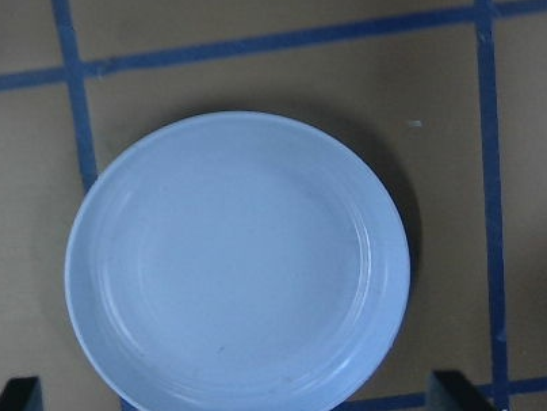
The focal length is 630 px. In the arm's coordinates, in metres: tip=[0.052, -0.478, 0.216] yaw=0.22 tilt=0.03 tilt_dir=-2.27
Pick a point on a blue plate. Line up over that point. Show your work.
Blue plate: at (237, 276)
Where the gripper would land: (213, 208)
Gap right in the image ~ 0.014 m
Gap up in the image ~ -0.043 m
Image right, in the arm's axes = (cos(yaw), sin(yaw)) = (cos(0.22), sin(0.22)) = (0.976, 0.218)
Image up, in the arm's axes = (-sin(yaw), cos(yaw)) = (-0.218, 0.976)
Move = gap right * image right + gap up * image up = 0.014 * (0.976, 0.218) + (-0.043) * (-0.218, 0.976) = (0.023, -0.039) m
New position = tip + move = (0.052, -0.478) + (0.023, -0.039) = (0.075, -0.517) m
Length of the move = sqrt(0.023**2 + (-0.039)**2) = 0.045 m
Already lined up (within 0.02 m)? 0.045 >= 0.02, so no
